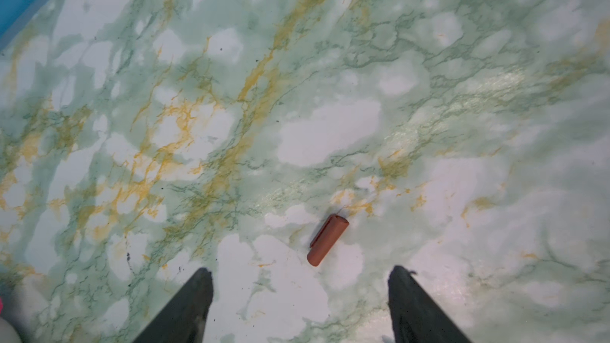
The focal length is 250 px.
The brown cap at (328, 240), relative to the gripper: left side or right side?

Right

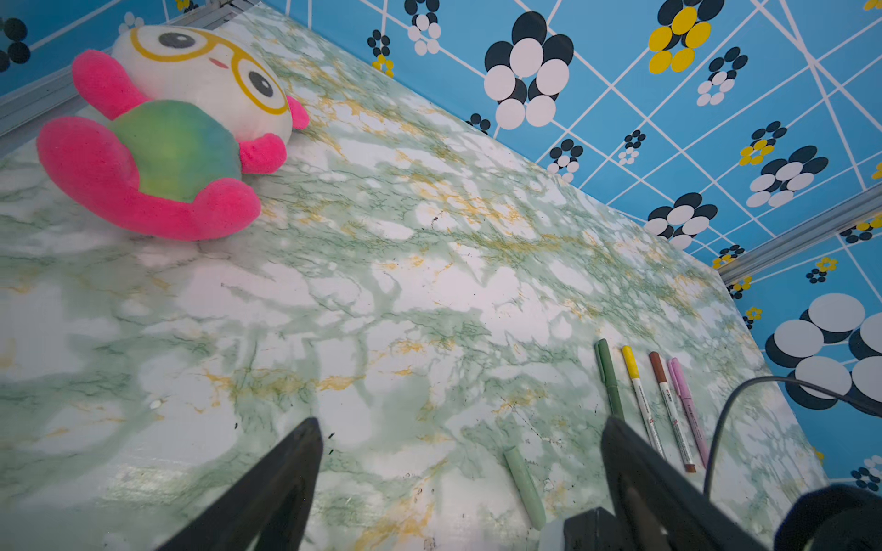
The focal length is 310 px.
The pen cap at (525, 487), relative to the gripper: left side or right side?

Right

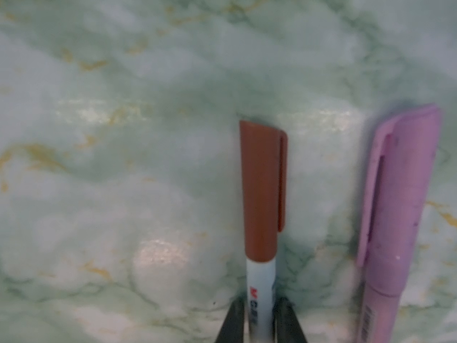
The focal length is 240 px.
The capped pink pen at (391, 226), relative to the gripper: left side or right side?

Right

